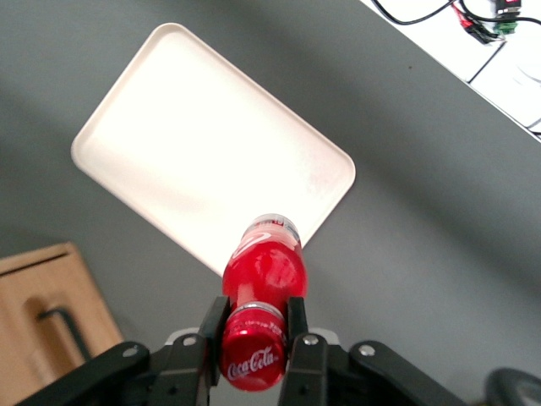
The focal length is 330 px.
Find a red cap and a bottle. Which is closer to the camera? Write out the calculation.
Red cap: at (252, 359), depth ≈ 12.2 cm
Bottle: at (265, 271), depth ≈ 16.6 cm
Comparison: 12.2 < 16.6
Answer: red cap
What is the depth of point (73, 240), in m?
0.521
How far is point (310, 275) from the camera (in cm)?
52.8
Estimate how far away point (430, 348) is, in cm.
53.8
